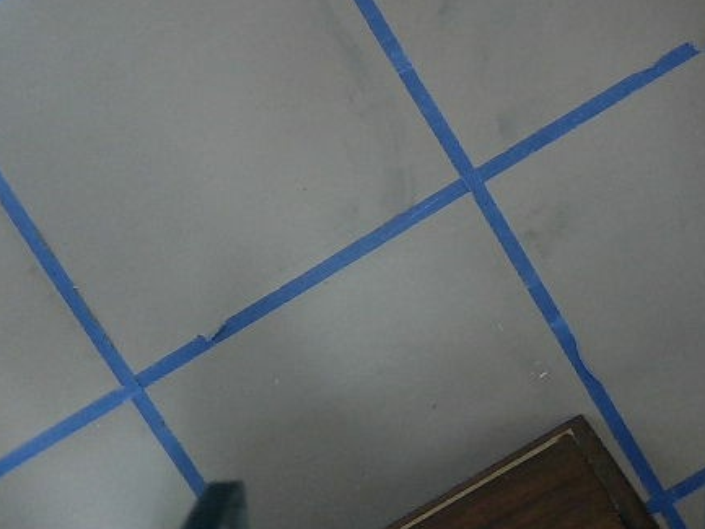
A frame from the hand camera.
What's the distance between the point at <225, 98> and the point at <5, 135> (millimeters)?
133
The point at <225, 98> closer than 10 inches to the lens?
no
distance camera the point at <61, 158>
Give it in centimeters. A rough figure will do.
46
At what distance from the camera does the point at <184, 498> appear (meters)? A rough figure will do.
0.50
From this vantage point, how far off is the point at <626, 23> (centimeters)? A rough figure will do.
43
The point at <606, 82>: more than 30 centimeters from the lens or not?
yes
